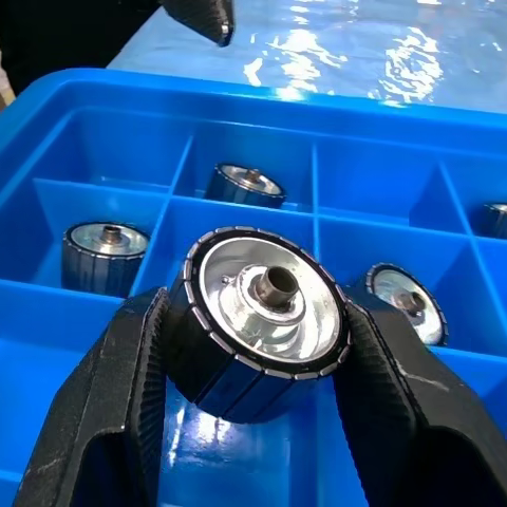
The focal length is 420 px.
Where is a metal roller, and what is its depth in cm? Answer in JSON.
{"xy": [256, 327], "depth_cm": 7.8}
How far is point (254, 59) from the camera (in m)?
0.340
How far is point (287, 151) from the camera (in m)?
0.177
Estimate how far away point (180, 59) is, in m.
0.330
